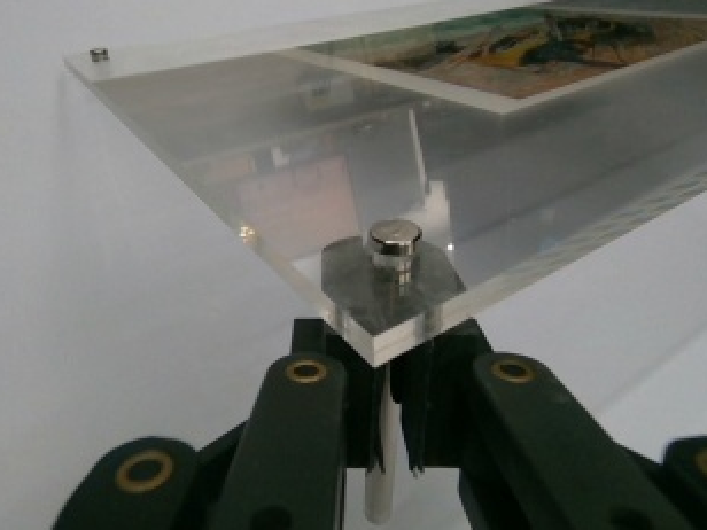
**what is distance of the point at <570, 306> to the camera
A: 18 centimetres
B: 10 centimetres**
A

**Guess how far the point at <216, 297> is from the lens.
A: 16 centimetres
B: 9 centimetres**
A

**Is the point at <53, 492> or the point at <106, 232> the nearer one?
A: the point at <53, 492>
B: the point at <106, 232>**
A

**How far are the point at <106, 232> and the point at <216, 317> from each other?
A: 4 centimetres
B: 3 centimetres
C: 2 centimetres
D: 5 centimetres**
D

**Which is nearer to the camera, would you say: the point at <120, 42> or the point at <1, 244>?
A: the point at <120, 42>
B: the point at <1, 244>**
B

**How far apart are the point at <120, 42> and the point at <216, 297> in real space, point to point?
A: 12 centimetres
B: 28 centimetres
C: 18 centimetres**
C

